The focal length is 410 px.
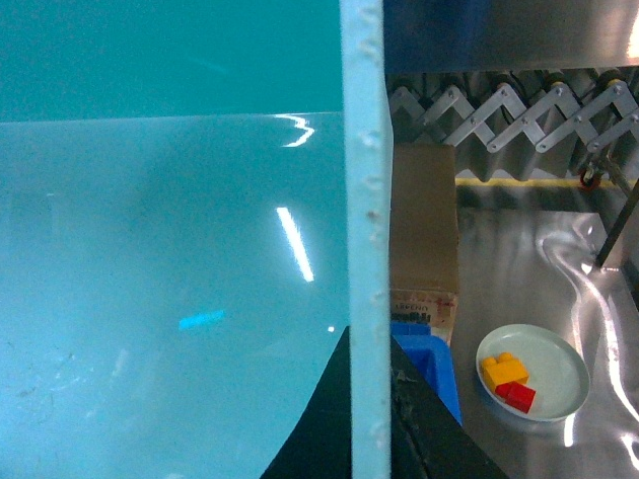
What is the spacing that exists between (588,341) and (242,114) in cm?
85.9

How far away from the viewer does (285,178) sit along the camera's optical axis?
0.16 meters

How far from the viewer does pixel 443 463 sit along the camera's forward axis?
61 mm

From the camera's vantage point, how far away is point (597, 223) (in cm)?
97.5

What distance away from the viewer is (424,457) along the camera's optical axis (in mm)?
63

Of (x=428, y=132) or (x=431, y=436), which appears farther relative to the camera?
(x=428, y=132)

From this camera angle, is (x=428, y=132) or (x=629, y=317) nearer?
(x=629, y=317)

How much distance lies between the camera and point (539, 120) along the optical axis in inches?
37.57

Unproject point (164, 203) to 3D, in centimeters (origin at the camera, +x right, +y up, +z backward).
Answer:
(-6.3, 1.5, -16.7)

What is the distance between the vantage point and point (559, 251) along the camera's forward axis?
939 millimetres

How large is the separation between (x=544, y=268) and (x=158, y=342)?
941 millimetres

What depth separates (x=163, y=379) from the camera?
6.47 inches

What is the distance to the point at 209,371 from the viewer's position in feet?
0.53

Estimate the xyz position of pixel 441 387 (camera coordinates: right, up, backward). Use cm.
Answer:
(11.0, -13.4, -36.0)

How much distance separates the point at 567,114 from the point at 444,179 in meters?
0.34

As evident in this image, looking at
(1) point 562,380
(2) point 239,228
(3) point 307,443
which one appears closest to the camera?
(3) point 307,443

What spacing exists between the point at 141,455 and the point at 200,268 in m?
0.08

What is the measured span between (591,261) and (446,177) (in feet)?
1.27

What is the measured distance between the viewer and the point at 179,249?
165 mm

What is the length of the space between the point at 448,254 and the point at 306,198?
606mm

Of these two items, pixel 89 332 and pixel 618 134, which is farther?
pixel 618 134

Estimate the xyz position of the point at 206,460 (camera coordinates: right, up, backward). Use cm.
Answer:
(-4.5, -8.7, -15.8)

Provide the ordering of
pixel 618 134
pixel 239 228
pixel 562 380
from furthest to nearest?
pixel 618 134 → pixel 562 380 → pixel 239 228
